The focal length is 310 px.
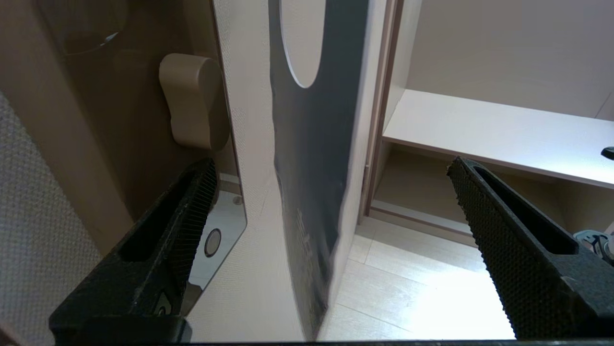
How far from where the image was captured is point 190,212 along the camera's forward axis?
0.314 ft

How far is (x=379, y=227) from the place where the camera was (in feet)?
4.232

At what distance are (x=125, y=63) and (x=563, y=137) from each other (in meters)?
1.372

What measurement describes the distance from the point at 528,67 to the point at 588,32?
0.173 m

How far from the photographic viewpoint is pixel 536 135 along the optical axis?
3.583 ft

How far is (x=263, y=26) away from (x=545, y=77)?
51.07 inches

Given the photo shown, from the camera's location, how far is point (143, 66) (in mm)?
104

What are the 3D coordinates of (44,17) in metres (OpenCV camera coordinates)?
(-0.064, -0.039, 0.077)

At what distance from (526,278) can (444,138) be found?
1.113 metres

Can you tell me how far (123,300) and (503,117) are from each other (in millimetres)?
1377

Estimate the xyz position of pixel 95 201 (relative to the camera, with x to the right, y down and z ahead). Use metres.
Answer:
(-0.071, 0.009, 0.105)

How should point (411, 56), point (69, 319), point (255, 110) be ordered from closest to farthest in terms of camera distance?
1. point (69, 319)
2. point (255, 110)
3. point (411, 56)

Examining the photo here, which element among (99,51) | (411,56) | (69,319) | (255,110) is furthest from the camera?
(411,56)

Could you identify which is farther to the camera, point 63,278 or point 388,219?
point 388,219

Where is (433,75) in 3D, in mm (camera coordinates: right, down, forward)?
(513, -404, 1258)

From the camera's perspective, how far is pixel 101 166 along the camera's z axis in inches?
3.94

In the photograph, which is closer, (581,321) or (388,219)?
(581,321)

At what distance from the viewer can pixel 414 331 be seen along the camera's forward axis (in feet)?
3.240

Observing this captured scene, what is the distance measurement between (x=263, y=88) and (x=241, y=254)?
137 millimetres

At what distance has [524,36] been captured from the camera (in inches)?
42.30

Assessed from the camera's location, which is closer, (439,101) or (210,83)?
(210,83)

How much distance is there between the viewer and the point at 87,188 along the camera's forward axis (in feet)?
0.332

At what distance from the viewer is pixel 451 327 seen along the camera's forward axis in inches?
39.43
